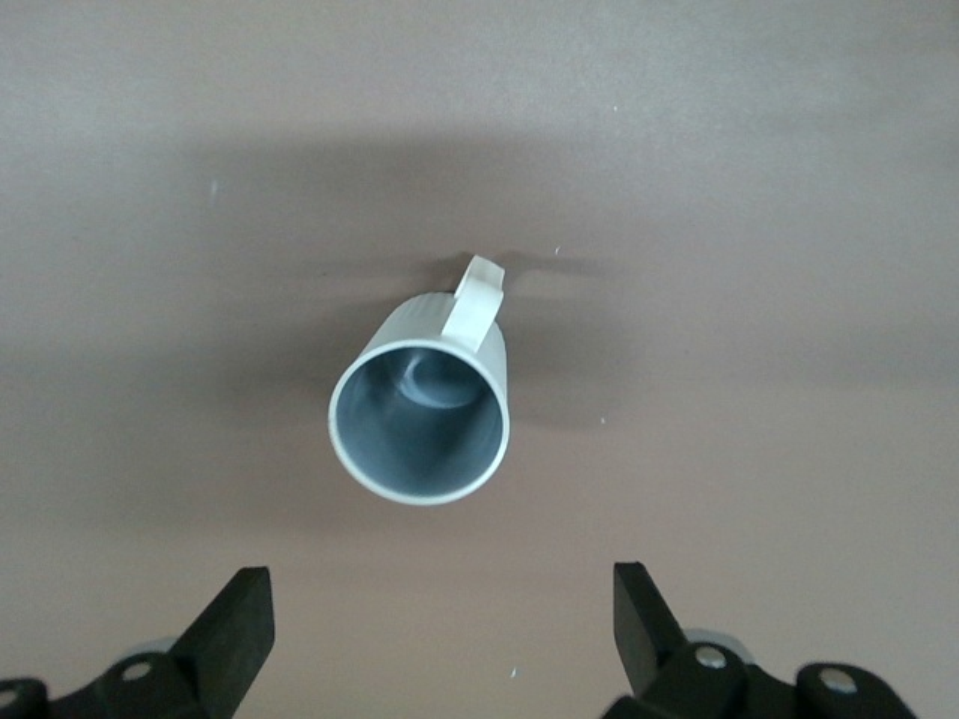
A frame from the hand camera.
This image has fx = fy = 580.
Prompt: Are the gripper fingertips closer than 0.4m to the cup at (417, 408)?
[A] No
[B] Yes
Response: [B]

